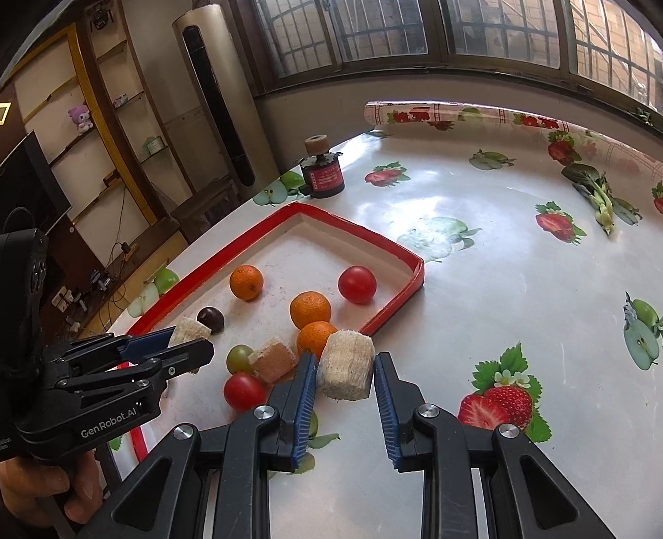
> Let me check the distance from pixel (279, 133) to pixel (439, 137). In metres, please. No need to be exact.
It comes to 1.75 metres.
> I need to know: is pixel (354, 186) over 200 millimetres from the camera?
yep
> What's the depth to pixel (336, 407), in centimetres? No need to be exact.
Its depth is about 18 centimetres.
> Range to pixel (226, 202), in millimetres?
Estimated at 1681 millimetres.
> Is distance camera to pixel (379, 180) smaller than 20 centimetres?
nope
